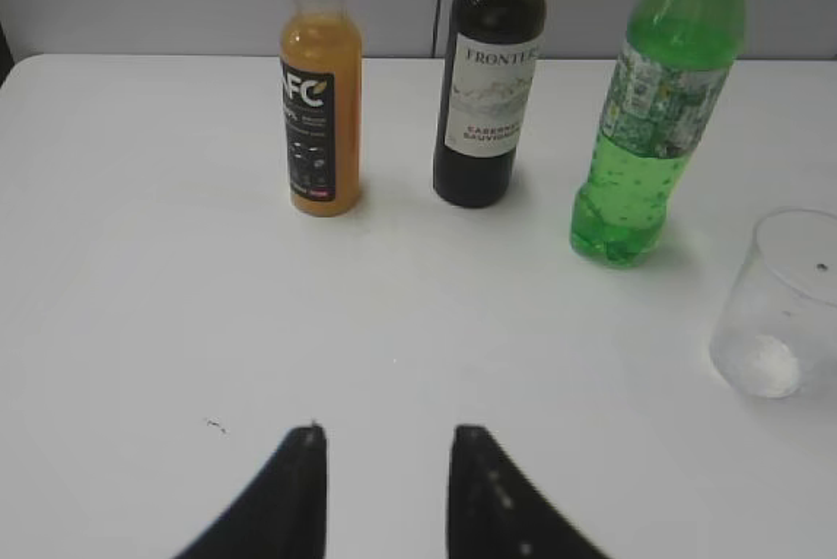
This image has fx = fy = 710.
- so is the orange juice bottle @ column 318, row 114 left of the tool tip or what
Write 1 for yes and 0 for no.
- 1
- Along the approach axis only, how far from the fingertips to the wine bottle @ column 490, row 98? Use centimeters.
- 38.6 cm
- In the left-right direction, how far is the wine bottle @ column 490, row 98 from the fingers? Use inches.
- right by 2.8 in
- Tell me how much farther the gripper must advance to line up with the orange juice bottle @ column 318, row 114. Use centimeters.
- 38.1 cm
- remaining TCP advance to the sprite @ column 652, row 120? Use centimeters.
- 32.2 cm
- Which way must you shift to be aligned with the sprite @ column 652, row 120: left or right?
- right
